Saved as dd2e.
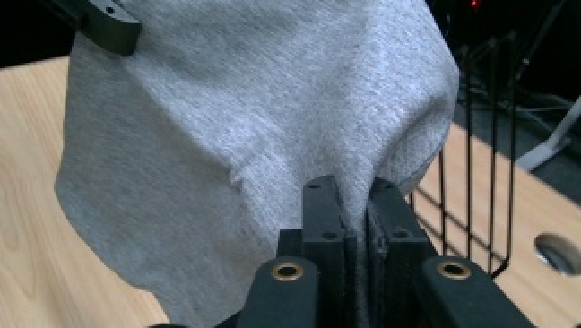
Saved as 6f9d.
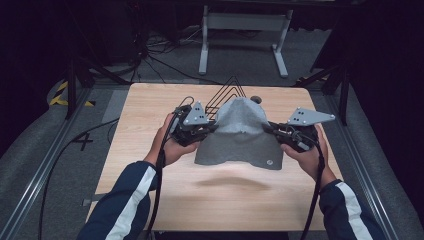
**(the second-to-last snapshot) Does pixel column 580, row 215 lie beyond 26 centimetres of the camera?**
yes

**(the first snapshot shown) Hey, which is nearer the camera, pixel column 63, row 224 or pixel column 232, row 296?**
pixel column 232, row 296

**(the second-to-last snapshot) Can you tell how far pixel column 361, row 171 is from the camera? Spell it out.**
ten centimetres

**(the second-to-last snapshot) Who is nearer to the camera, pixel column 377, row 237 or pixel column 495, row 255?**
pixel column 377, row 237

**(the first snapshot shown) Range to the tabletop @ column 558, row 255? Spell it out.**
thirty-seven centimetres

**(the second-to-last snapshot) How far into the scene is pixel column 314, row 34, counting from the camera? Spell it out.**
sixteen centimetres

